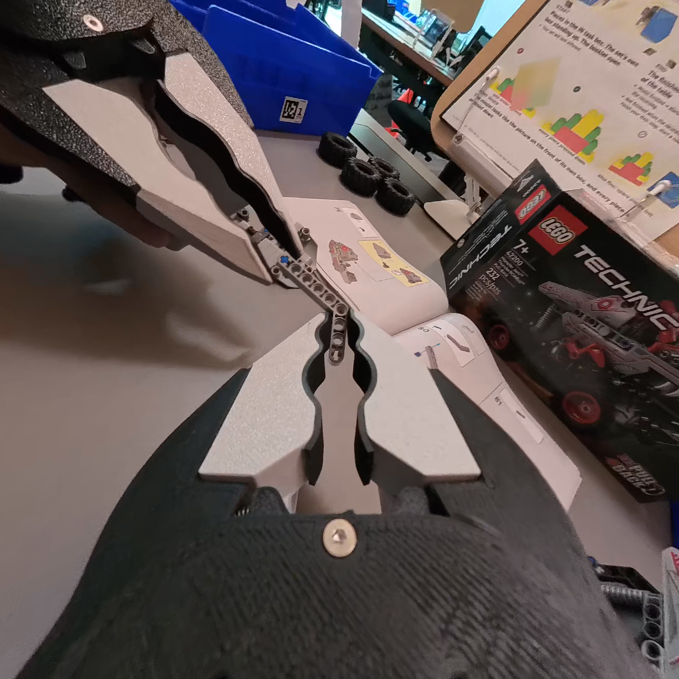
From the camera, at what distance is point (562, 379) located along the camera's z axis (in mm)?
278

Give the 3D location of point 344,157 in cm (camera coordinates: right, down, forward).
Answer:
(0.7, -26.2, 41.0)

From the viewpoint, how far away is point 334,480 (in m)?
0.169

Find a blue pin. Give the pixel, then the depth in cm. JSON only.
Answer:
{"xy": [283, 259], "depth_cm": 14.7}

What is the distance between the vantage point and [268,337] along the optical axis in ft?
0.676

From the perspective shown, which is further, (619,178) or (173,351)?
(619,178)

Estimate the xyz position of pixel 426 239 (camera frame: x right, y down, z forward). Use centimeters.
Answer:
(12.5, -14.3, 40.8)

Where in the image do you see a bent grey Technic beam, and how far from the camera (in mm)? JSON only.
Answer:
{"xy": [312, 283], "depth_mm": 145}

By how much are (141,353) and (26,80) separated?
0.118 metres

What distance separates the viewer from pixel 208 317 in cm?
19.5

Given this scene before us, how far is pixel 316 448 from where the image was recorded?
2.84 inches

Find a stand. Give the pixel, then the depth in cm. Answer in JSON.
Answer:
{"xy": [569, 92], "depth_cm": 32.4}

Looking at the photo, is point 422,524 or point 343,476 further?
point 343,476

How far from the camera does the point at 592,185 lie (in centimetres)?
31.5

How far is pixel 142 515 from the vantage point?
0.056 metres

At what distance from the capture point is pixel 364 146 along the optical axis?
20.61 inches

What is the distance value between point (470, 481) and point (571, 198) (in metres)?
0.273

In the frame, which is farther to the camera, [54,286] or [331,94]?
[331,94]

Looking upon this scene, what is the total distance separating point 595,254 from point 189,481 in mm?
310

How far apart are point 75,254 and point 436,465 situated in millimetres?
238
